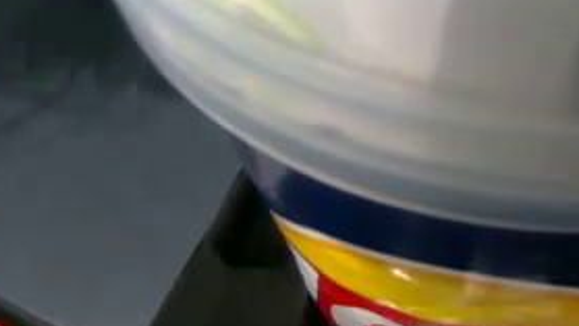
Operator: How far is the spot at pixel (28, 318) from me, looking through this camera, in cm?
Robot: Somewhere near 34.5 cm.
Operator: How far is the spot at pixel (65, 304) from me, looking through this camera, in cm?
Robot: Somewhere near 34.8 cm.
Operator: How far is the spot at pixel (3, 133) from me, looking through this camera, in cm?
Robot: Somewhere near 42.5 cm.
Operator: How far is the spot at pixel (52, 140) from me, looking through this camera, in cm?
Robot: Somewhere near 41.2 cm.
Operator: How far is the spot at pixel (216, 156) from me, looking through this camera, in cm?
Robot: Somewhere near 37.2 cm.
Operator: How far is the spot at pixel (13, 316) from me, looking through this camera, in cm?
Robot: Somewhere near 34.7 cm.
